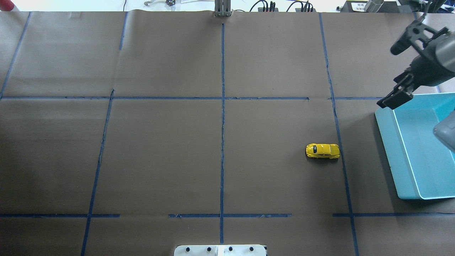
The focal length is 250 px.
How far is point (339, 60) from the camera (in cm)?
95.9
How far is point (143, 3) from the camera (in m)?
1.20
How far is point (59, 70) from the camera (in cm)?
93.2
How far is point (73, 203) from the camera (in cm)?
76.2
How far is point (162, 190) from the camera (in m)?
0.79
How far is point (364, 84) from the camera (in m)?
0.93
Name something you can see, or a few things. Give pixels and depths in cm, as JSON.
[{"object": "grey aluminium frame post", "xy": [222, 8], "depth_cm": 99.1}, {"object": "red fire extinguisher", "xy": [5, 5], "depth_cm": 114.1}, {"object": "silver metal cylinder", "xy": [371, 6], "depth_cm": 107.7}]
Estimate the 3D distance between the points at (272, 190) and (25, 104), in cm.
90.8
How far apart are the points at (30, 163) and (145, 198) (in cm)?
39.8
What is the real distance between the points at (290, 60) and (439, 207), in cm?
68.1
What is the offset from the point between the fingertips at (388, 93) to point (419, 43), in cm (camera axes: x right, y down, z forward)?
-3.9, -7.6, -15.7
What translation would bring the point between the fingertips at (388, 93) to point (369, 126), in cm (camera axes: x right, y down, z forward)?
7.3, 8.6, 21.7
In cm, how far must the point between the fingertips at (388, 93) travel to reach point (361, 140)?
24.6
